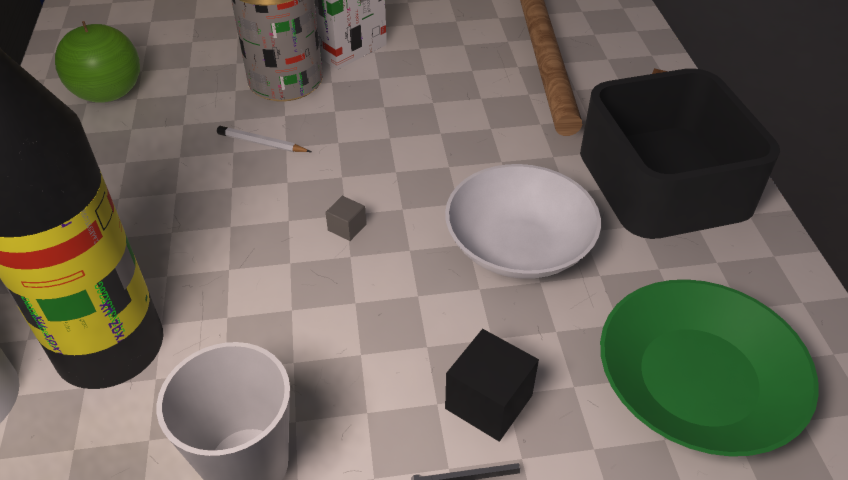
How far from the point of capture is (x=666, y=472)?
0.492 m

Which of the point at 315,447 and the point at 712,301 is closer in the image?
the point at 315,447

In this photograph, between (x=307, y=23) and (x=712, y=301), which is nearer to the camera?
(x=712, y=301)

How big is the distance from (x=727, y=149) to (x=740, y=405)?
247 mm

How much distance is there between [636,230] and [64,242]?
0.419 metres

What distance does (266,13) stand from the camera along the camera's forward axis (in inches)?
26.96

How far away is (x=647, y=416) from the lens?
498 millimetres

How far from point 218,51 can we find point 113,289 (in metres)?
0.402

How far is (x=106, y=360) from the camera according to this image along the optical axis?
0.517 meters

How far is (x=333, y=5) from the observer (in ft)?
2.439

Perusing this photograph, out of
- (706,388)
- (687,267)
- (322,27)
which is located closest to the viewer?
(706,388)

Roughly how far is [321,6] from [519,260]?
1.084 feet

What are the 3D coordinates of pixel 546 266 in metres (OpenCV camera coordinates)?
(0.094, 0.020, 0.604)

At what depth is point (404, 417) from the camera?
0.520 m

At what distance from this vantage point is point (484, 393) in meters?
0.483

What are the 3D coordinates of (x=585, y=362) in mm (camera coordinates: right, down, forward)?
(113, 86, 549)

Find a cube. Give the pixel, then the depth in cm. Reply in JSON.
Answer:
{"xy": [490, 384], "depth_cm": 48.7}

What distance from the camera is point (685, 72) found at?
2.235 feet

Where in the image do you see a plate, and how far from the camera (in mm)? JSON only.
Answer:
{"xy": [709, 367], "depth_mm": 542}
